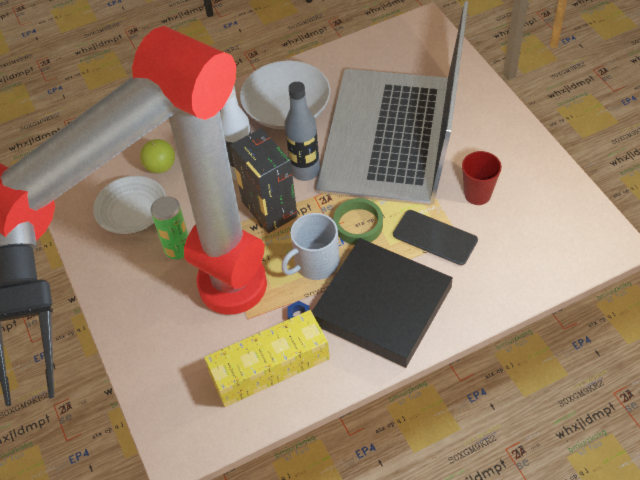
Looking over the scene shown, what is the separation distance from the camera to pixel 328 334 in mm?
1602

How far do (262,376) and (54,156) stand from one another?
0.505m

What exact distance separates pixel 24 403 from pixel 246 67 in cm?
141.7

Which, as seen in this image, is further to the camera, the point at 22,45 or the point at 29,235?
the point at 22,45

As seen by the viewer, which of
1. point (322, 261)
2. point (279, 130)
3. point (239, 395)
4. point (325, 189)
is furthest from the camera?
point (279, 130)

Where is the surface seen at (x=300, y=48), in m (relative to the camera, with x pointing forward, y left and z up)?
(3.305, 0.071, 0.698)

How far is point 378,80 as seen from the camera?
1.939 m

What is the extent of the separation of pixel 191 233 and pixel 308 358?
0.292 meters

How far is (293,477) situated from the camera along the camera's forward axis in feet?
7.765

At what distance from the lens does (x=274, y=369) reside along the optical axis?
1.509m

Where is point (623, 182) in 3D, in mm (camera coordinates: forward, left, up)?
(2867, -960, 182)

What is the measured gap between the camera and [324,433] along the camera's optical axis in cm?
243.3

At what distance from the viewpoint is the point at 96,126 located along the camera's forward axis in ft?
4.061

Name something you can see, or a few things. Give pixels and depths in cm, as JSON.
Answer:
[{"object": "bowl", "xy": [273, 91], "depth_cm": 194.5}]

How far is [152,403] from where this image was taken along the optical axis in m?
1.543

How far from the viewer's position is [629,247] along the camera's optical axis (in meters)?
1.673

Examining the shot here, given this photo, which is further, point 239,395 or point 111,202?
point 111,202

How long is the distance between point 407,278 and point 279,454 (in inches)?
38.26
